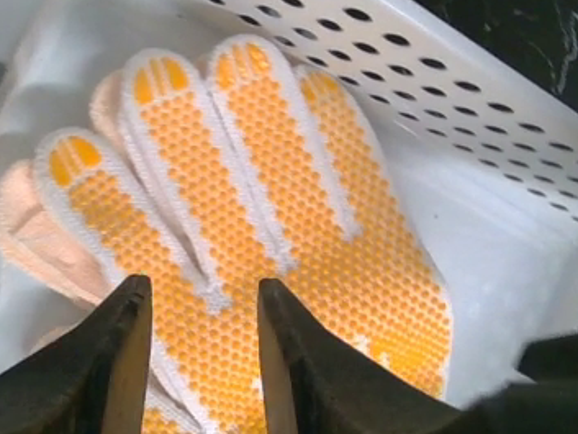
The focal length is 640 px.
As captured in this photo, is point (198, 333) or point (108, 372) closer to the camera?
point (108, 372)

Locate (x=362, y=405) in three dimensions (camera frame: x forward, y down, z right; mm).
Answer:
(77, 22, 8)

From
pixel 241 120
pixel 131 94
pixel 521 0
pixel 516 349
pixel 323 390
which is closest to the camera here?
pixel 323 390

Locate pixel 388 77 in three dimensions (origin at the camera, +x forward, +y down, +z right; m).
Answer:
(0.225, -0.048, 0.034)

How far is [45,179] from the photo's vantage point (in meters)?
0.196

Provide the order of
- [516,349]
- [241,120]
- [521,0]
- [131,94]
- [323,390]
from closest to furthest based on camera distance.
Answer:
1. [323,390]
2. [131,94]
3. [241,120]
4. [521,0]
5. [516,349]

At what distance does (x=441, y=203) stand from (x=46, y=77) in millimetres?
176

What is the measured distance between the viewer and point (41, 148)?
0.200m

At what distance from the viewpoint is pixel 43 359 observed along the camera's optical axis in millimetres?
91

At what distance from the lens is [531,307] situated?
325mm

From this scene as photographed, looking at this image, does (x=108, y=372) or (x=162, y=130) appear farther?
(x=162, y=130)

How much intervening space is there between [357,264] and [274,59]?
0.257 feet

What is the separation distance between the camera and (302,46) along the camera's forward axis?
228 mm

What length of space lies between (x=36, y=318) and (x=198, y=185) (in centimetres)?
7.7

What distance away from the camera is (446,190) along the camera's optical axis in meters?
0.294

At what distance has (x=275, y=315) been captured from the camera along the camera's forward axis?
0.117 meters

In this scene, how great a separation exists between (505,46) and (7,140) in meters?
0.220

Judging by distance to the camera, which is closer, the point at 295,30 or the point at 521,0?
the point at 295,30

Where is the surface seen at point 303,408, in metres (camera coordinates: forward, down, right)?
(0.078, 0.023, 0.002)

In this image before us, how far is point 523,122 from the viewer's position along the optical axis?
22.0 cm

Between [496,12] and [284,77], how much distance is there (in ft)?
0.421

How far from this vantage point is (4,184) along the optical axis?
19.4cm

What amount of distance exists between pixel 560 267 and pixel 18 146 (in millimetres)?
257
